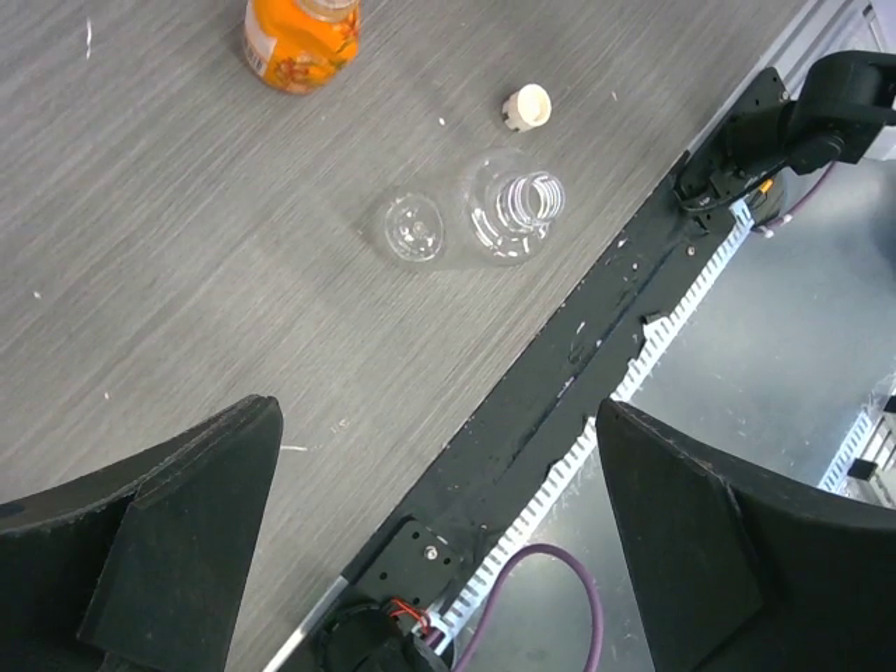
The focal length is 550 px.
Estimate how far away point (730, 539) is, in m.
0.081
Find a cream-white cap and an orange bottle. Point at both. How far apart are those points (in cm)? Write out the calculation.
Cream-white cap: pixel (527, 108), depth ≈ 44.5 cm
Orange bottle: pixel (300, 42), depth ≈ 32.2 cm
Gap in the image plane ≈ 15.2 cm
Depth gap = 44.5 − 32.2 = 12.3 cm
Distance = √(gap in the image plane² + depth gap²) = √(15.2² + 12.3²) = 19.6 cm
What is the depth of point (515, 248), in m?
0.312
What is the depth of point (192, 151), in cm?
36.3
